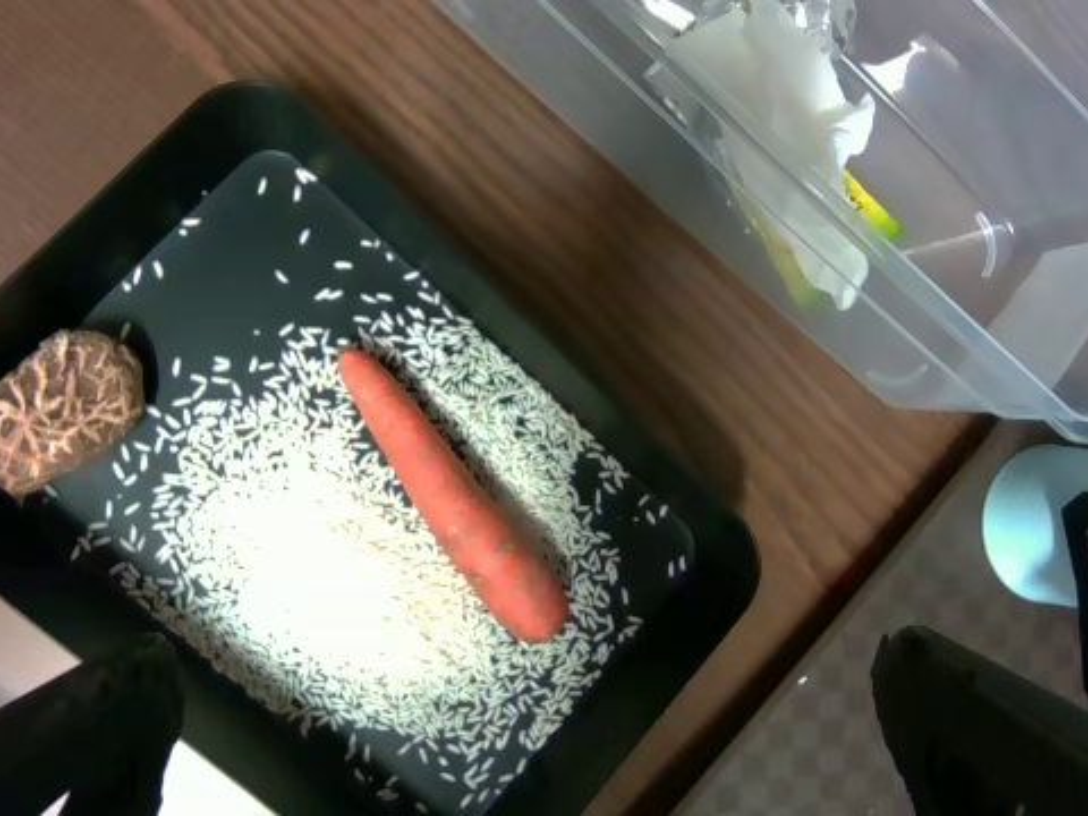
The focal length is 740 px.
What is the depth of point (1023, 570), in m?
0.337
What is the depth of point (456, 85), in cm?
30.7
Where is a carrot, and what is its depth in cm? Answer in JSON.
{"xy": [497, 563], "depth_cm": 27.7}
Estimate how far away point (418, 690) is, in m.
0.299
